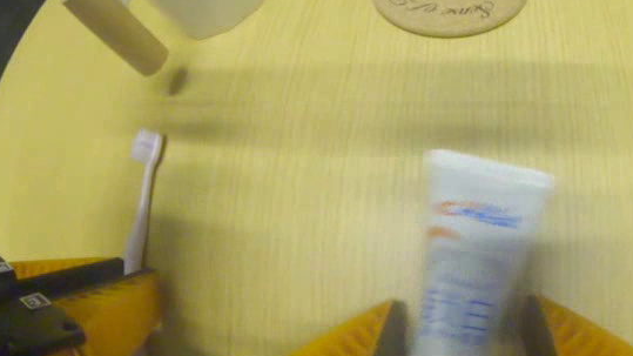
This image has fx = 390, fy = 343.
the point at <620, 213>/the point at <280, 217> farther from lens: point at <280, 217>
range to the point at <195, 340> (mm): 151
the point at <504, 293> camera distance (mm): 108
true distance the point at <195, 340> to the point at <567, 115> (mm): 191
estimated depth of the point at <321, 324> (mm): 132
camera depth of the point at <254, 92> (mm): 166
